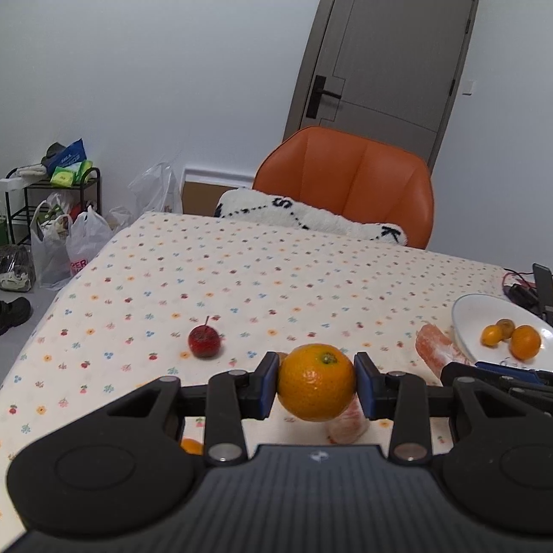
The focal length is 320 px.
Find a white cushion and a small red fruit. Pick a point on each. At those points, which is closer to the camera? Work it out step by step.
White cushion: pixel (308, 216), depth ≈ 75.1 cm
Small red fruit: pixel (203, 341), depth ≈ 22.6 cm
Depths: 22.6 < 75.1
Answer: small red fruit
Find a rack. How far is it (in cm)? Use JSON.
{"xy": [99, 190], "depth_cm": 140.8}
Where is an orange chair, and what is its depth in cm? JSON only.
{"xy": [350, 183], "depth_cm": 83.5}
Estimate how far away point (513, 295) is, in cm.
49.2
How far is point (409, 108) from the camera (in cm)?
151.5
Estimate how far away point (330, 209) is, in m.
0.850
